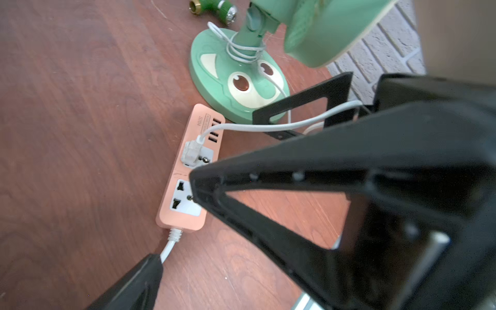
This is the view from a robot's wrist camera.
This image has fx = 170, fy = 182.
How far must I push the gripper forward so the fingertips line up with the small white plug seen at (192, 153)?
13 centimeters along the approach axis.
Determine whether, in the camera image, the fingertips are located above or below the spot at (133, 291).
The fingertips appear above the spot at (133, 291) in the camera image.
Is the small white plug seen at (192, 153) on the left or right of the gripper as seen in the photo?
Easy: left.
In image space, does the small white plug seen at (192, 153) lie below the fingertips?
No.
